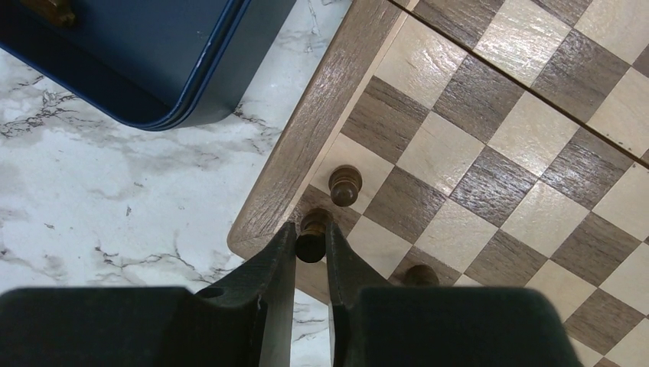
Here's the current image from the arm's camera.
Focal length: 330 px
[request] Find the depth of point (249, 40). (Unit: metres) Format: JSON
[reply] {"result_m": 0.143}
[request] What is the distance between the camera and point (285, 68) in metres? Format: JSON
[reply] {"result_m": 0.175}
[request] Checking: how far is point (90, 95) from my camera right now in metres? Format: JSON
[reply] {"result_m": 0.128}
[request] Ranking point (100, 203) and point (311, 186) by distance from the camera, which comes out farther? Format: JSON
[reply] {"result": "point (100, 203)"}
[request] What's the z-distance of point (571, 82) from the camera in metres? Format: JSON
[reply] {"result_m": 0.143}
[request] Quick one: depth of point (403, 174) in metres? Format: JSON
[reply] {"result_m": 0.159}
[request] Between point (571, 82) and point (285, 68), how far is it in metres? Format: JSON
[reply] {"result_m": 0.134}
